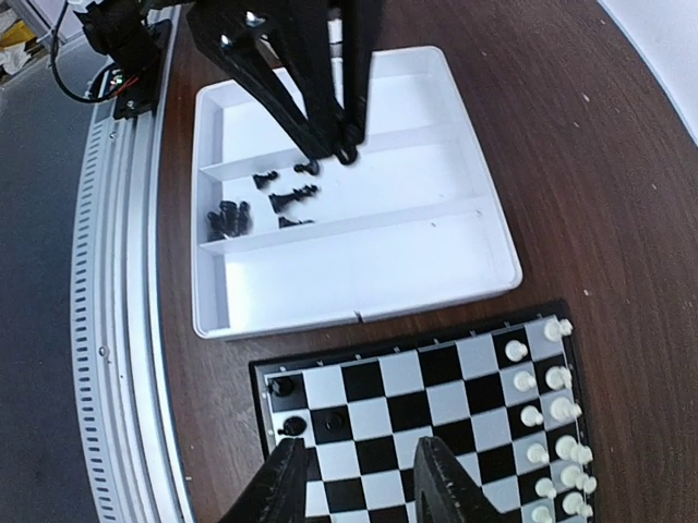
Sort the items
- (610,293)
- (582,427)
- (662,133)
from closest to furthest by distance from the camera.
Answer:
(582,427) → (610,293) → (662,133)

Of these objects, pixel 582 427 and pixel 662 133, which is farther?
pixel 662 133

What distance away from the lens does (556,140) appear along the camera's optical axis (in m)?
0.357

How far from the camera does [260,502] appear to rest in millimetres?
62

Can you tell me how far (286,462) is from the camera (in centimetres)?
7.8

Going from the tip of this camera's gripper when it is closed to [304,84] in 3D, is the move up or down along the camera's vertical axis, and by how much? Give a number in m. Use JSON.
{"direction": "up", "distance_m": 0.116}

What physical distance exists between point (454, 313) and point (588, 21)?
518 millimetres

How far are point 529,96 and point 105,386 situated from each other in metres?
0.570

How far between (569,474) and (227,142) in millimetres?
469

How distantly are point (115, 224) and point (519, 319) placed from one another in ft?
1.405

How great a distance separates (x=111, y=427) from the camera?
295mm

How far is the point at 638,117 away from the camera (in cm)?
36.2

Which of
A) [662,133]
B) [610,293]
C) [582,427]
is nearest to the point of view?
[582,427]

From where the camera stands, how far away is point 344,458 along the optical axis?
26.9 cm

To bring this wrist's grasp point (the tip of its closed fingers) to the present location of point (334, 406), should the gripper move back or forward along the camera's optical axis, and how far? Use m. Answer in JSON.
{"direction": "forward", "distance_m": 0.190}

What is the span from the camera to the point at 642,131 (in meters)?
0.356

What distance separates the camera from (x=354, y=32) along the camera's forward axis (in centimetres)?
12.4

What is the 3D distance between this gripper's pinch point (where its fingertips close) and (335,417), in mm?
201

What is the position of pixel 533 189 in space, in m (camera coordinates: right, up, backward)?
(0.182, 0.071, -0.341)

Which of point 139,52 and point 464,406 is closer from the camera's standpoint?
point 464,406

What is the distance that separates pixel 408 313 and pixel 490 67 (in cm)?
31.5

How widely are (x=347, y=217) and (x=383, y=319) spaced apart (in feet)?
0.325

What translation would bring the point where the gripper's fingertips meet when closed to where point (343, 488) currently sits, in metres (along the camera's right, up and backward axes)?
(-0.011, -0.133, -0.170)

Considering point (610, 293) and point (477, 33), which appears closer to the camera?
point (610, 293)

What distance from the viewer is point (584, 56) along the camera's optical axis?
15.52 inches

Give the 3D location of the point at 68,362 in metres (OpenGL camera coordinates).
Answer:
(-0.319, -0.116, -0.316)

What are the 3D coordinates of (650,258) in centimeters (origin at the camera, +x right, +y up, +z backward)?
(32.0, 0.0, -31.1)
